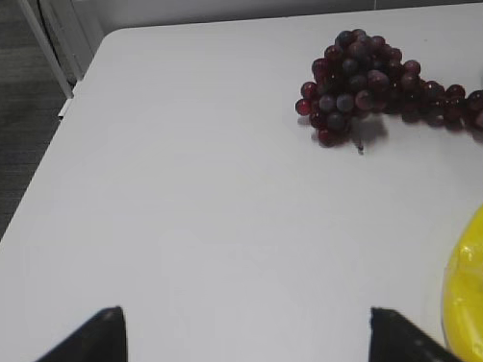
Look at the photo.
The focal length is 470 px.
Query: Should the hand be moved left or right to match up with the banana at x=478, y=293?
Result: Right.
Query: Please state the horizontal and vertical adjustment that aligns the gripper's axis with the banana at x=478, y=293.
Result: 157 mm to the right, 89 mm down.
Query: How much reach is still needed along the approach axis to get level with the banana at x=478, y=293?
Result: 176 mm.
